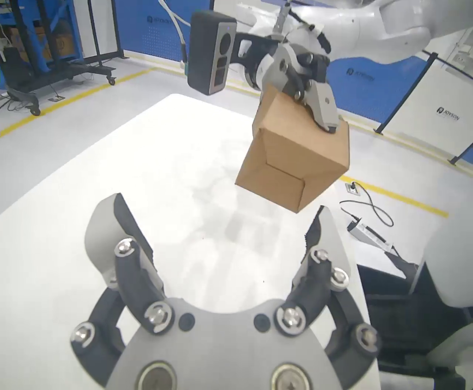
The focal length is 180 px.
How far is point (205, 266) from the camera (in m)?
0.262
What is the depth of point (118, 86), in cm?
205.3
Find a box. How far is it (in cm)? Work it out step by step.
Pixel: (293, 160)
Edge pixels: (253, 135), (339, 176)
Size in the image = √((339 - 253)² + (176 - 135)²) = 95 px
Physical size ≈ 8.1 cm
Depth = focal length × physical size / size in the image = 180 × 8.1 / 95 = 15.3 cm
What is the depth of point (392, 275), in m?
0.588
